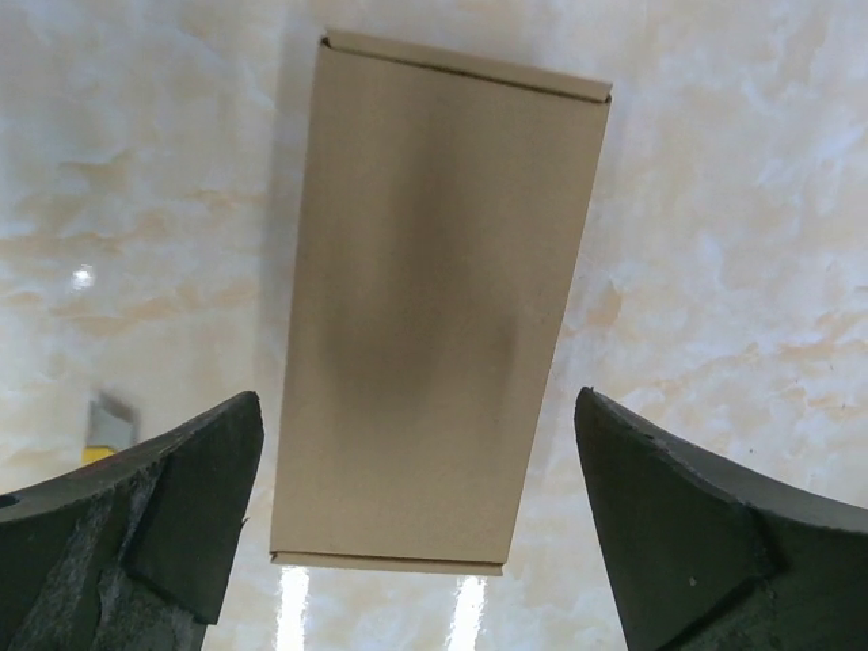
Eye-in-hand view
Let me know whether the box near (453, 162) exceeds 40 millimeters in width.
Yes.
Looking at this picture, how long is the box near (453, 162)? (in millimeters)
180 millimeters.
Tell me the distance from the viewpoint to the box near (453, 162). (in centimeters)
16.6 centimeters.
